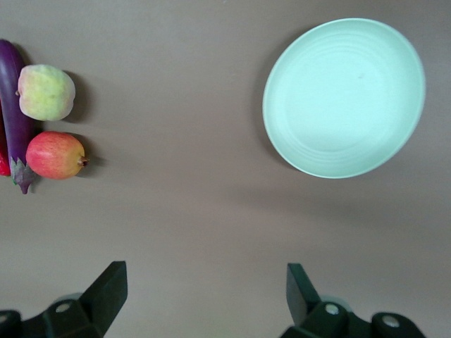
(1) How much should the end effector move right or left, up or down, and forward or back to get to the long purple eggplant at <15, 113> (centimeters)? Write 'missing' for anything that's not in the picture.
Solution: Head 31.3 cm to the left, 11.8 cm up and 27.0 cm forward.
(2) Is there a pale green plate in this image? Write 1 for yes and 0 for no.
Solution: 1
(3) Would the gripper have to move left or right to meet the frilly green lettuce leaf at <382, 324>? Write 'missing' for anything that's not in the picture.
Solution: missing
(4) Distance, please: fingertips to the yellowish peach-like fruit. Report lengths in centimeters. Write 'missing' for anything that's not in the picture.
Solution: Estimated at 36.0 cm.
